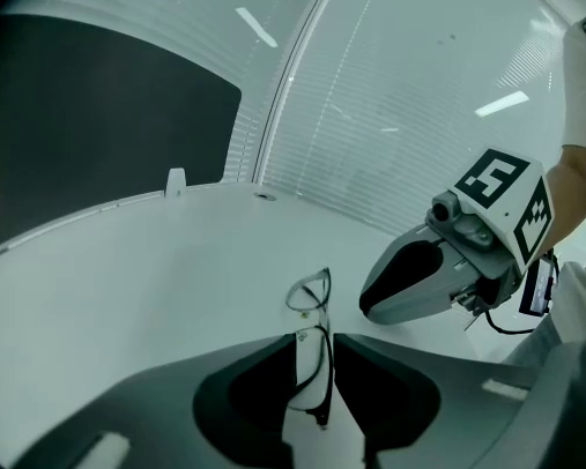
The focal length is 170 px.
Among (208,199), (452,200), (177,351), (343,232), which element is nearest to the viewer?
(177,351)

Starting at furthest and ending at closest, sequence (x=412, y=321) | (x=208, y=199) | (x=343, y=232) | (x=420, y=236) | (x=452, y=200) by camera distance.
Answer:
(x=343, y=232)
(x=208, y=199)
(x=412, y=321)
(x=420, y=236)
(x=452, y=200)

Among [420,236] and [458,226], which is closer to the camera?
[458,226]

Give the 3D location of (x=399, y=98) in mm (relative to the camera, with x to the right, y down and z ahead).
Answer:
(333, -465, 443)

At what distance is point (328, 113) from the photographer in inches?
21.10

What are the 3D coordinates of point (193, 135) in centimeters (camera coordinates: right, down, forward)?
(-20.0, -19.8, 31.1)

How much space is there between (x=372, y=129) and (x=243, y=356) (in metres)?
0.659

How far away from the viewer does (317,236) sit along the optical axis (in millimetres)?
339

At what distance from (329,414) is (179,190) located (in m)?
0.412

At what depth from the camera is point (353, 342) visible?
7.5 centimetres

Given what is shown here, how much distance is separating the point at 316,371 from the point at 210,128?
1.485 ft

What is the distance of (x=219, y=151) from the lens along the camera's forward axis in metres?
0.397

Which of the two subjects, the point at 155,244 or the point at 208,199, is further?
the point at 208,199

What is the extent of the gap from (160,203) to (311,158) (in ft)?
1.573

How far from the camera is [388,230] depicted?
55.4 cm

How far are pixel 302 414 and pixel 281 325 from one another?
0.232 ft

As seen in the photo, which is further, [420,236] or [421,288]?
[420,236]

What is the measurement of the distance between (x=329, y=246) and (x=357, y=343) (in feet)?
0.797

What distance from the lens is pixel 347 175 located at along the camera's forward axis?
22.18 inches

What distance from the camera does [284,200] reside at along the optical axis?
0.528m

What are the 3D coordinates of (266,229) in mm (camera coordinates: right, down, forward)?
(-46, -9, 302)

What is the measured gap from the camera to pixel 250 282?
0.175 meters

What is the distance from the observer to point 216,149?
1.268 feet
